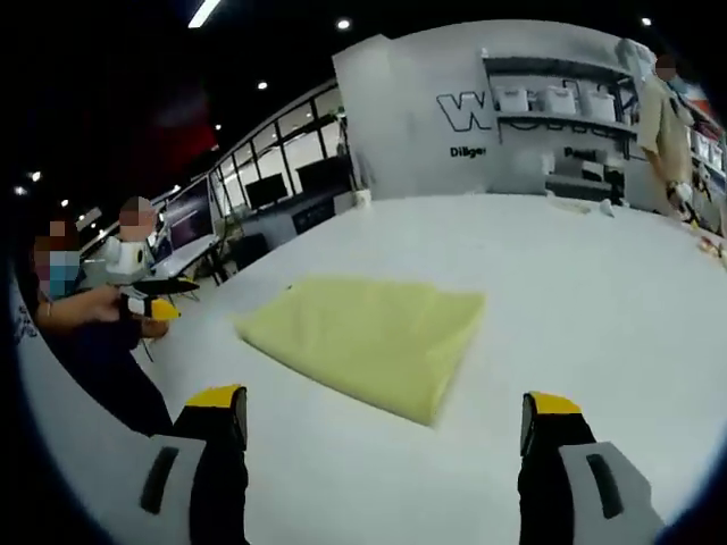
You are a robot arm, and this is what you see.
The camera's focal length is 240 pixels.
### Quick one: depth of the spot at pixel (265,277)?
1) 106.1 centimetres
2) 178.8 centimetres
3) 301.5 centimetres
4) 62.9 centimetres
4)

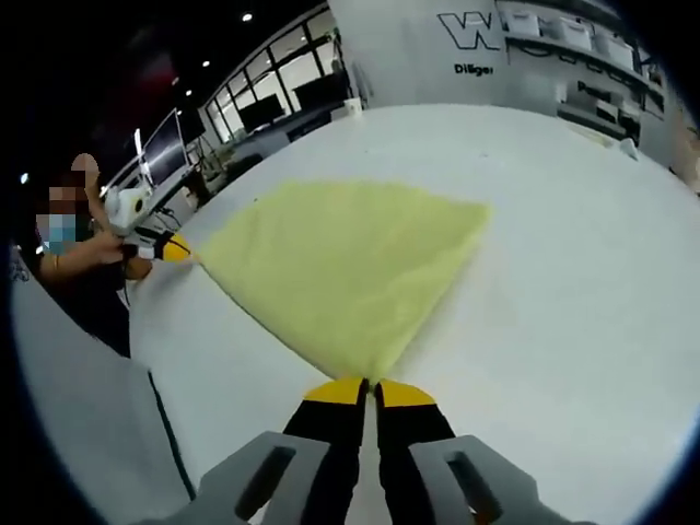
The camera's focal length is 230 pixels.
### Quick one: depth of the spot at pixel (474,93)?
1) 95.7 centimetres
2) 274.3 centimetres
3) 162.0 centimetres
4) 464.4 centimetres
3)

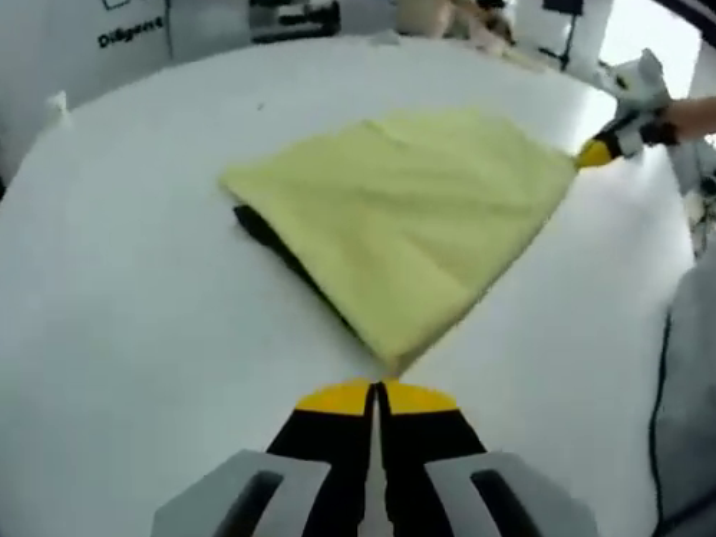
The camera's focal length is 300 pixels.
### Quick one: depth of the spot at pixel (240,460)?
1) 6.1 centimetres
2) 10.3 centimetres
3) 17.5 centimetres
1)

